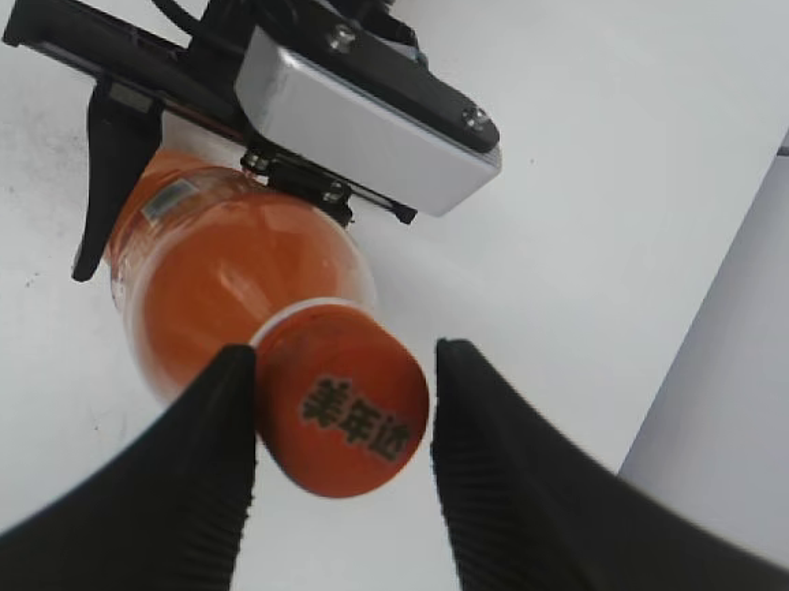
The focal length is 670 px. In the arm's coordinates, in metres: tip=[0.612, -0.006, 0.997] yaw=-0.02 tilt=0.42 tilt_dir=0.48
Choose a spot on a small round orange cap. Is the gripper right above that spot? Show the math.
Small round orange cap: pixel (340, 414)
Spot straight below the gripper: (348, 392)
Gap right in the image ≈ -0.007 m
Gap up in the image ≈ 0.004 m
Image right, in the arm's axes = (cos(yaw), sin(yaw)) = (cos(-0.02), sin(-0.02)) = (1.000, -0.020)
Image up, in the arm's axes = (-sin(yaw), cos(yaw)) = (0.020, 1.000)
Move = gap right × image right + gap up × image up = -0.007 × (1.000, -0.020) + 0.004 × (0.020, 1.000) = (-0.007, 0.004) m
New position = tip + move = (0.612, -0.006) + (-0.007, 0.004) = (0.605, -0.002) m
Length of the move = √((-0.007)² + 0.004²) = 0.008 m
Lined up (within 0.02 m)? 0.008 < 0.02, so yes
